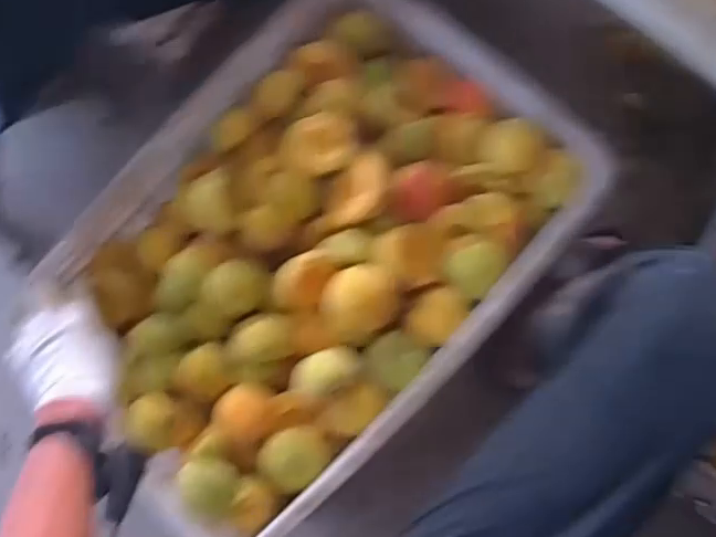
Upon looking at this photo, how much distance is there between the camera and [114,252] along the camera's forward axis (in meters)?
0.65

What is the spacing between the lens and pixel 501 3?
0.91 m

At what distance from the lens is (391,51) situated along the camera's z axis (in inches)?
25.32

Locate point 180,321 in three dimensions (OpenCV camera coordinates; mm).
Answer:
(-169, 51, 633)

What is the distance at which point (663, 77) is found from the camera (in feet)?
2.65

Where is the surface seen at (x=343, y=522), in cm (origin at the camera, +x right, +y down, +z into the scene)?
(-1.7, 31.2, 79.2)

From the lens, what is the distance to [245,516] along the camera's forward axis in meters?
0.58

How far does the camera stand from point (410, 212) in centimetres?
61.1

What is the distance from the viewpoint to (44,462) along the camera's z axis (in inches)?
17.02

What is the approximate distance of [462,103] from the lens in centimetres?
64.7

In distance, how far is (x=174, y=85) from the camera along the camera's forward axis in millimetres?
925
